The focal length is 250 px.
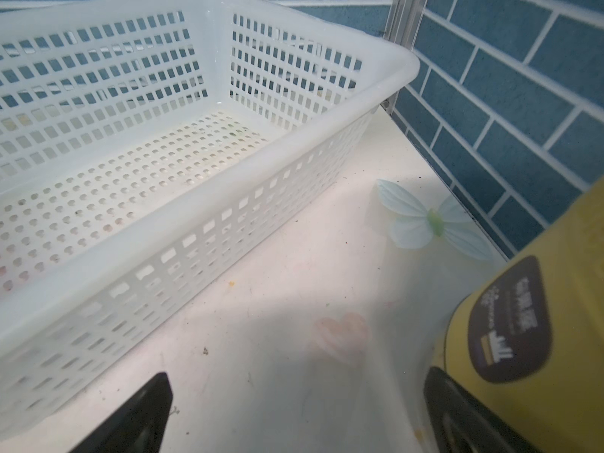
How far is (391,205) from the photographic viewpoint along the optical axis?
0.839 feet

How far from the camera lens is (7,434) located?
107 mm

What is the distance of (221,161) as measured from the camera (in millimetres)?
269

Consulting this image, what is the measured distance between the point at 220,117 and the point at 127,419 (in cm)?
31.1

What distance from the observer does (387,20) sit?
35.5cm

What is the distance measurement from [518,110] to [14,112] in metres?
0.44

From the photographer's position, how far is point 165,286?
0.13 meters

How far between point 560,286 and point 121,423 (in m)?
0.13

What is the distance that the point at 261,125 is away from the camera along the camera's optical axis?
310 mm

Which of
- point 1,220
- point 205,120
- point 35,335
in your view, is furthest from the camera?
point 205,120

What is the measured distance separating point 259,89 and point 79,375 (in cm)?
28.6

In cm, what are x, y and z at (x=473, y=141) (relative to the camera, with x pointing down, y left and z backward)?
(-9.2, -20.0, -31.1)

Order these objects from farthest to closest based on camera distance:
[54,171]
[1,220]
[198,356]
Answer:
[54,171] → [1,220] → [198,356]

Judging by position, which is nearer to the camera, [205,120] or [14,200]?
[14,200]

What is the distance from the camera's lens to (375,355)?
16.7 centimetres

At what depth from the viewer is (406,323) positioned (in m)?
0.18

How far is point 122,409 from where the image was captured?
2.66 inches

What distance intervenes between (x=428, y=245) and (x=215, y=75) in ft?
0.95

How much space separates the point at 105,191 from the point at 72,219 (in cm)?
3.6

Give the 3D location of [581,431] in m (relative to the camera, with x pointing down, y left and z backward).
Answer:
(0.051, -0.075, -0.070)

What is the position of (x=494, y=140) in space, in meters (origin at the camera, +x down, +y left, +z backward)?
(-0.086, -0.206, -0.286)

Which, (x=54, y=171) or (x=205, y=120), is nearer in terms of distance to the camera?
(x=54, y=171)

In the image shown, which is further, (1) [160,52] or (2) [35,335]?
(1) [160,52]
